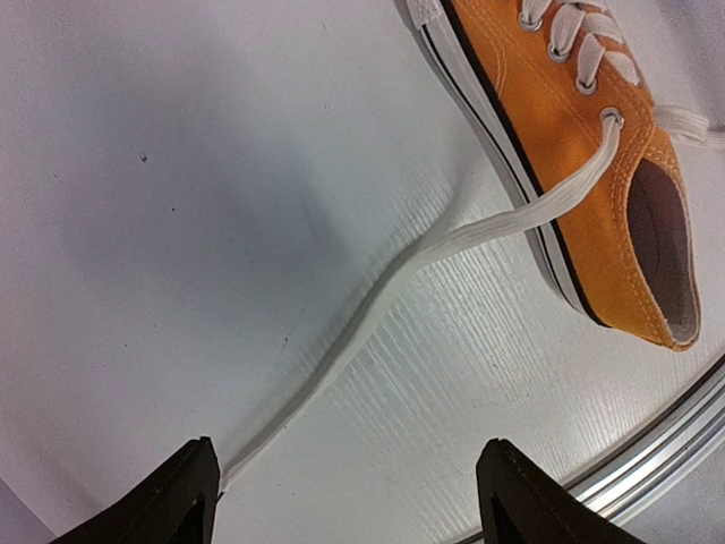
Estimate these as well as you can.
Q1. Which direction, left or right, aligns the end effector with the shoe seen at <537, 68>?
A1. Right

Q2. In camera terms, does the TCP go up or down to point at the shoe seen at <537, 68>?
A2. Up

Q3. Camera distance of the shoe seen at <537, 68>?
A3. 5.1 inches

